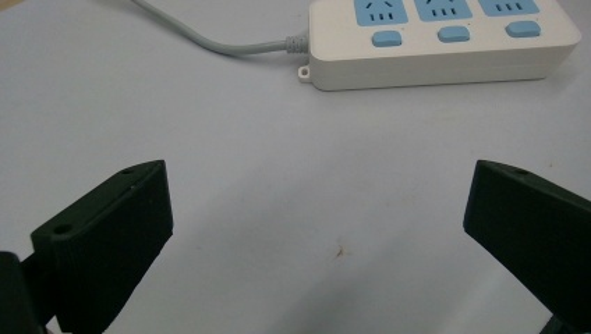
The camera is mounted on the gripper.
> If I'm looking through this camera, how far away is the power strip at <446, 42>? No need to be exact. Tell me briefly.
From the lens, the power strip at <446, 42> is about 0.19 meters away.
> If I'm looking through this camera, how far away is the surface at <269, 64>? No need to be exact. Tell me briefly.
From the lens, the surface at <269, 64> is about 0.24 meters away.
> If I'm looking through this camera, how far away is the surface at <528, 320>? No need to be exact. Tell me briefly.
From the lens, the surface at <528, 320> is about 0.14 meters away.
> If I'm looking through this camera, how far away is the surface at <537, 164>? No need to be exact. Tell me briefly.
From the lens, the surface at <537, 164> is about 0.17 meters away.
> If I'm looking through this camera, how far away is the surface at <108, 199>? No need to be exact. Tell me briefly.
From the lens, the surface at <108, 199> is about 0.07 meters away.
